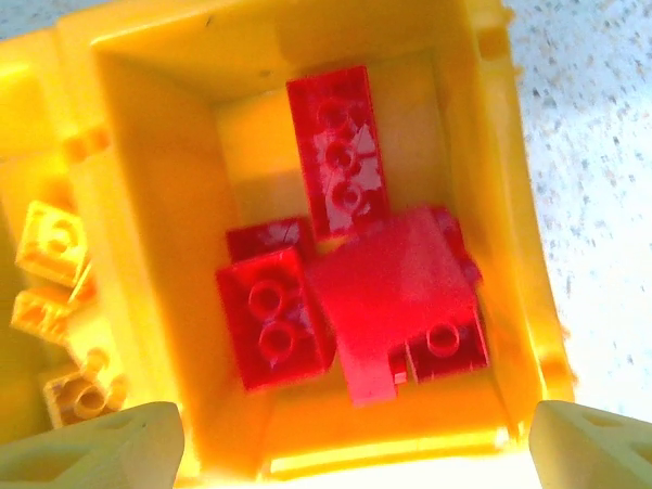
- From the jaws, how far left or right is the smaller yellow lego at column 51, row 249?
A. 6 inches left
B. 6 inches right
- A. 6 inches left
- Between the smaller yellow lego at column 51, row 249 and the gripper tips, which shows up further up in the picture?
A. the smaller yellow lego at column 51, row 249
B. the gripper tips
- A. the smaller yellow lego at column 51, row 249
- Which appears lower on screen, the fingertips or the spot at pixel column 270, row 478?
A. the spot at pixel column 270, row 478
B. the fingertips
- A. the spot at pixel column 270, row 478
